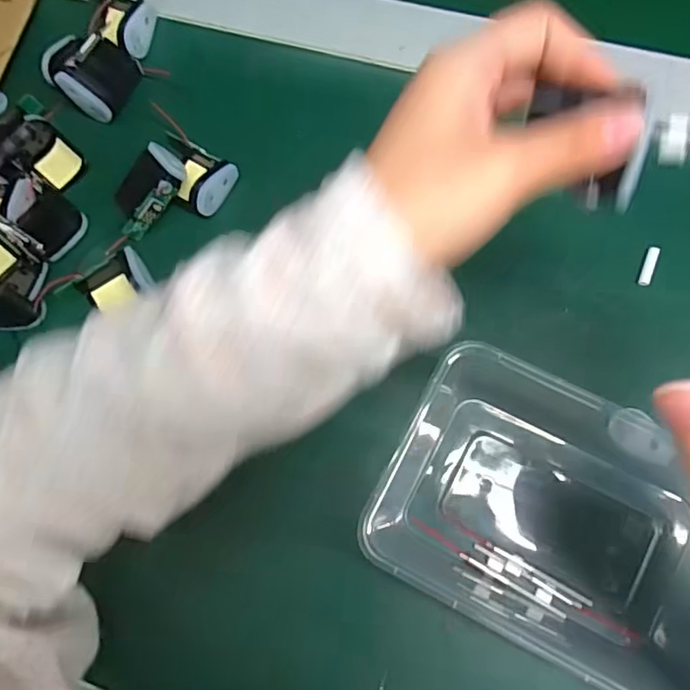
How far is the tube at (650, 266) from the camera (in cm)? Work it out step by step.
Edge pixels: (655, 246), (642, 287)
Actual size: about 2.4 cm
Apparent size = sqrt((655 - 642)^2 + (287 - 246)^2) = 43 px
Focal length: about 570 px
Depth = focal length * actual size / apparent size = 570 * 2.4 / 43 = 31.8 cm
